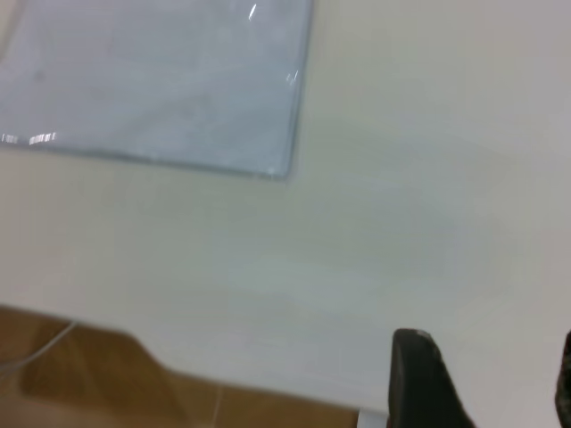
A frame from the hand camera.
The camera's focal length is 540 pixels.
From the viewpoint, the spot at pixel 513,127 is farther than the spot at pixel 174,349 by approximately 0.08 m.
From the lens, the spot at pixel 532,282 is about 0.46 m away.
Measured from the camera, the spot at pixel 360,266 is 0.47 m away.
